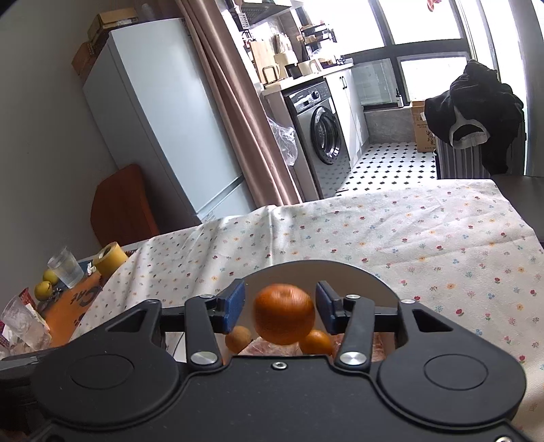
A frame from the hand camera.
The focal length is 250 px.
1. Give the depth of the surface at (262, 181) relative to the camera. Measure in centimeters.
It's 124.1 cm away.
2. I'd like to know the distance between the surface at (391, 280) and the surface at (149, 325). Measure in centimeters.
Straight line: 23.4 cm.
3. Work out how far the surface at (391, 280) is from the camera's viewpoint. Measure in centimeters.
23.9 cm or so.
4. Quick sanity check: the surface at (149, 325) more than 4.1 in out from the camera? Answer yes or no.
no
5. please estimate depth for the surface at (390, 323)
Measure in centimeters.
It's 8.4 cm away.
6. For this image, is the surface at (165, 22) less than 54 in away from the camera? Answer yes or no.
yes
